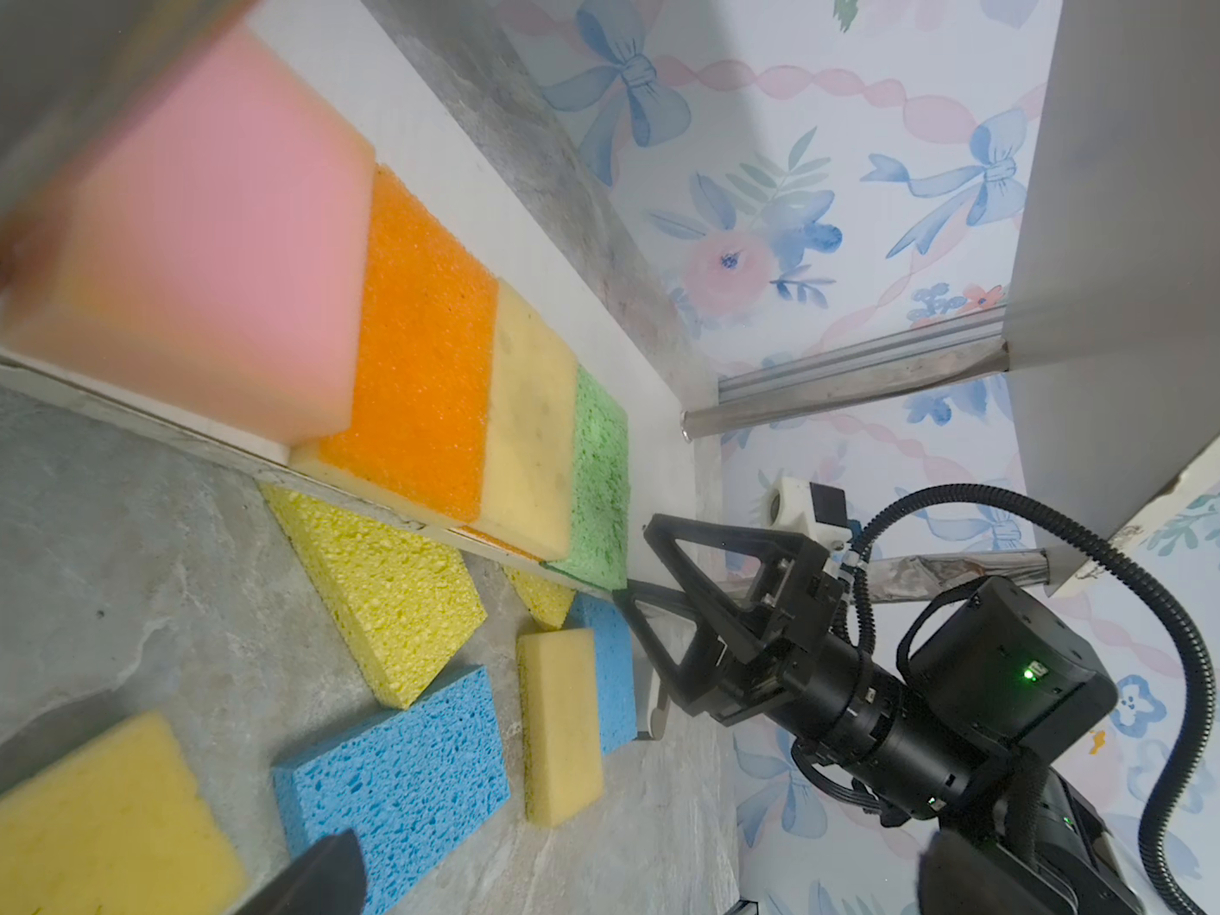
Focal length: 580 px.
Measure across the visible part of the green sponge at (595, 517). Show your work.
Physical size ≈ 11.5 cm
Edges: (584, 581), (616, 401)
Size in the image = √((616 - 584)² + (581 - 401)²) = 183 px
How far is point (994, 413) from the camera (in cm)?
80.5
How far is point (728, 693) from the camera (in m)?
0.32
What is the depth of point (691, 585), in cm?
27.9
